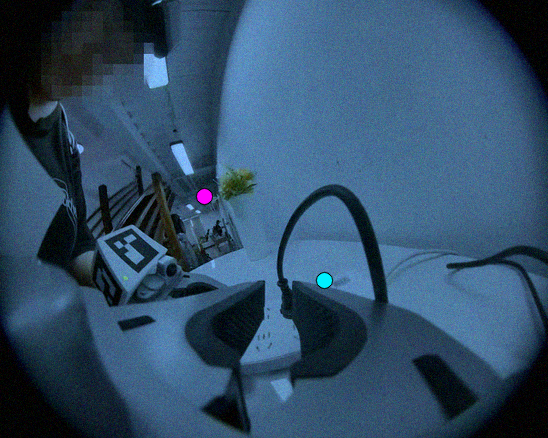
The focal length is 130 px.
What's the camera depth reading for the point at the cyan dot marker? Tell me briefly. Close to 221 mm.
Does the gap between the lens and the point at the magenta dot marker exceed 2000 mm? yes
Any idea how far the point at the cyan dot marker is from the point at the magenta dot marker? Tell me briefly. About 4029 mm.
